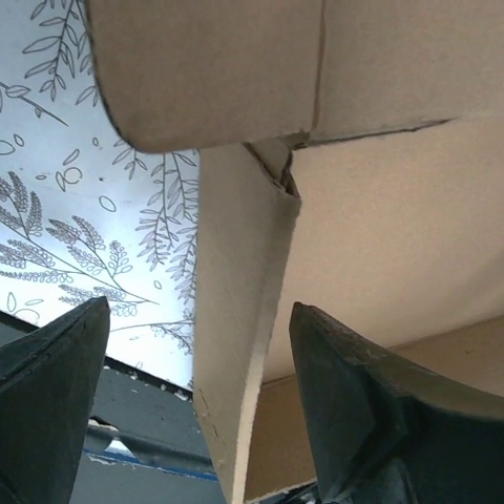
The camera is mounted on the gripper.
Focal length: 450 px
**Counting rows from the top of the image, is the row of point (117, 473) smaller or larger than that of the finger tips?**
The row number is larger for point (117, 473).

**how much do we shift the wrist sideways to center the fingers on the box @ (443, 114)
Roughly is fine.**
The lateral move that lines the hand up with the box @ (443, 114) is 0.06 metres to the right.

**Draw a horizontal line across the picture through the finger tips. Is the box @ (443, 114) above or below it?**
The box @ (443, 114) appears above the finger tips in the picture.

